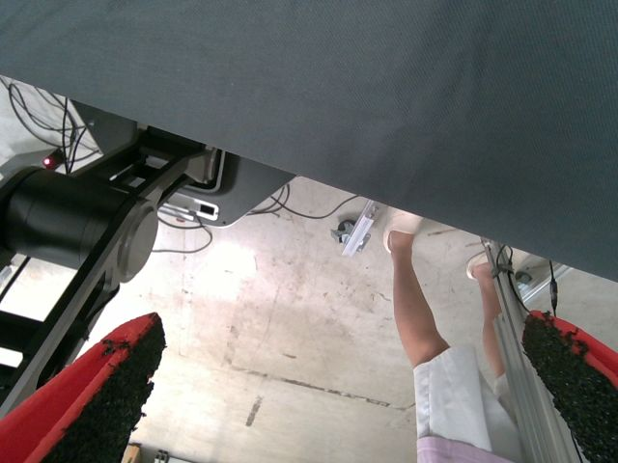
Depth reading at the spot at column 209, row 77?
Approximately 186 millimetres

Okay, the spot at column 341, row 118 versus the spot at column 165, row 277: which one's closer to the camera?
The spot at column 341, row 118

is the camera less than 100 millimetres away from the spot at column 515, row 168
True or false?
False

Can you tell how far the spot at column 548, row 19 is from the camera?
Approximately 152 millimetres

